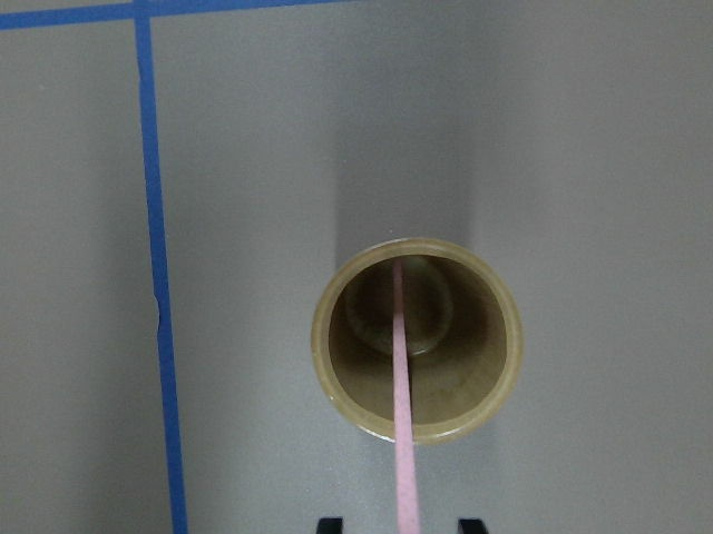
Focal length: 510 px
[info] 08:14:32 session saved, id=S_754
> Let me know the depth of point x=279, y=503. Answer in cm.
33.3 centimeters
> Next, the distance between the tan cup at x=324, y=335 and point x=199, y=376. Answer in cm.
16.1 centimeters
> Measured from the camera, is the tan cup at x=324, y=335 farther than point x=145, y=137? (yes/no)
no
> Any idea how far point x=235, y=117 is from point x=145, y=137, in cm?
5.9 centimeters
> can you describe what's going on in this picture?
a tan, round, open container sits on a plain grey surface, seen from above. a long thin pink object reaches into it from the bottom edge, where two dark tips are just visible. strips of blue tape run along the left side and across the top.
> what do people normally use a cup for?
holding drinks
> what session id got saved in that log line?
S_754
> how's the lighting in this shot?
it's fairly dim and muted, with soft shadows on the surface.
